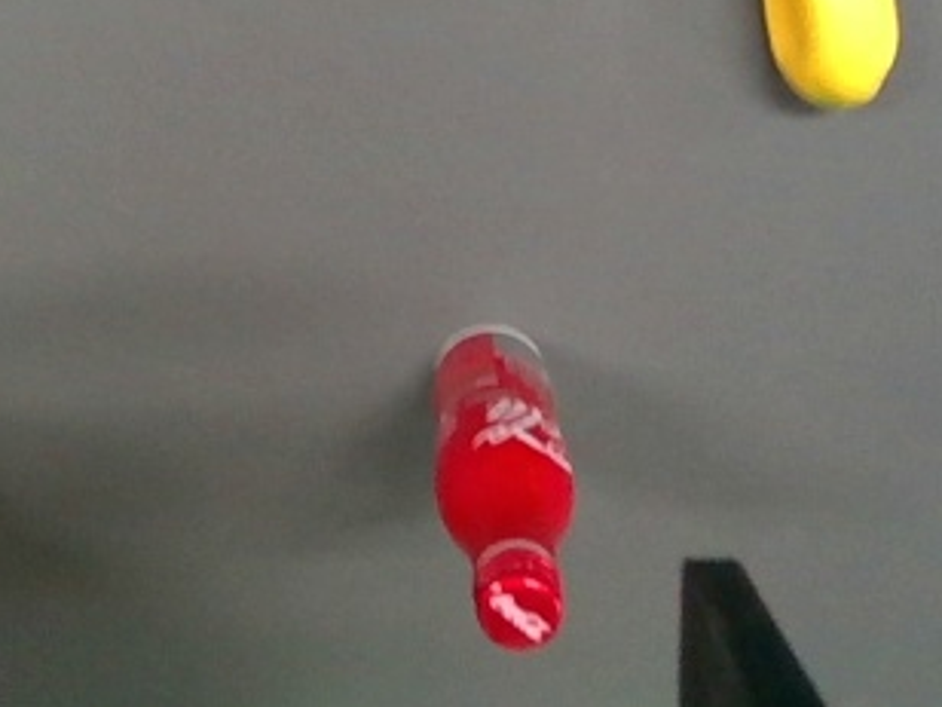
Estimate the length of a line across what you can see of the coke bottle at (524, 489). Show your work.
Actual span ≈ 4.9 cm
Endpoints: (435, 489), (573, 489)
Span in the image = 573 − 435 = 138 px
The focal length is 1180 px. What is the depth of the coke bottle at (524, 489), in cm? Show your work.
Distance from the camera = focal length × actual span ÷ span in the image = 1180 × 4.9 ÷ 138 = 41.9 cm
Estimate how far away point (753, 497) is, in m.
0.557
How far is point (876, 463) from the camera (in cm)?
55.4
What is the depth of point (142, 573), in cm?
56.3
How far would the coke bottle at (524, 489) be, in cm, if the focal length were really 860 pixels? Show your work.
Distance from the camera = focal length × actual span ÷ span in the image = 860 × 4.9 ÷ 138 = 30.5 cm
